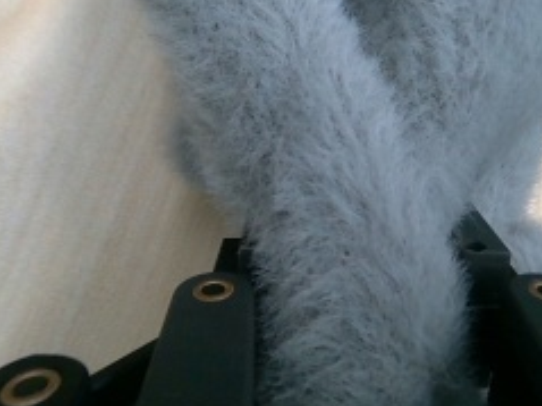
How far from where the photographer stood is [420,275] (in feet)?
0.242

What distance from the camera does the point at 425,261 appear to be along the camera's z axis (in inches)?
2.93

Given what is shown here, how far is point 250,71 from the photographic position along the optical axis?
0.083 m

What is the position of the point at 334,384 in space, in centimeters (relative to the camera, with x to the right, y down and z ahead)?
(1.0, 2.7, 7.3)

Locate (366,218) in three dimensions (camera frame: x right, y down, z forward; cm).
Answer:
(1.5, 0.2, 7.5)

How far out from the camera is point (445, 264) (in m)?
0.076

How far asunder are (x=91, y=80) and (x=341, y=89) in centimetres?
8.6

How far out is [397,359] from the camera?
0.237 ft

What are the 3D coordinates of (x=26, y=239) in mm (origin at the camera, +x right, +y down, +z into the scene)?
(-59, 9, 125)

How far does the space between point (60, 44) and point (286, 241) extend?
10.0 cm

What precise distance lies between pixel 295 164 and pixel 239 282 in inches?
0.81

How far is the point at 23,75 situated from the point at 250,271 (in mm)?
93

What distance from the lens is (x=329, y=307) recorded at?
2.92 inches

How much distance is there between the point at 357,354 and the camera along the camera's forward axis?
2.86 inches

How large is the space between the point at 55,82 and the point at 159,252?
0.055 meters

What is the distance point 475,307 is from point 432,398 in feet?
0.052

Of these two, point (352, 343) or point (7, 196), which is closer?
point (352, 343)

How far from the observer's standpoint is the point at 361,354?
0.073 metres

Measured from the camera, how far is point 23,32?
0.453ft

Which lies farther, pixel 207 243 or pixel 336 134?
pixel 207 243

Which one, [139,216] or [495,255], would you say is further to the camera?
[139,216]
